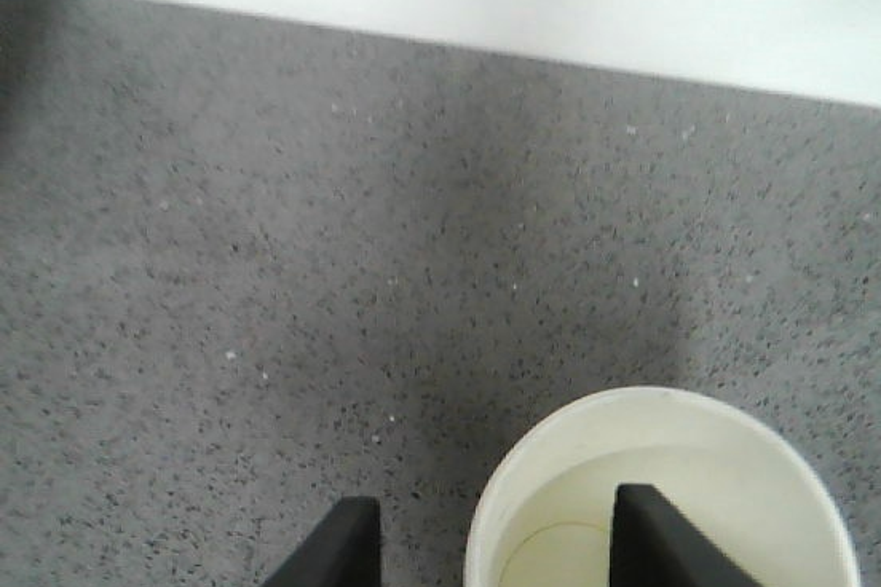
The lateral offset of the cup at pixel x=719, y=474 from the gripper fingertips is 6.0 centimeters right.
Judging by eye, the cup at pixel x=719, y=474 is 20.5 centimeters from the camera.
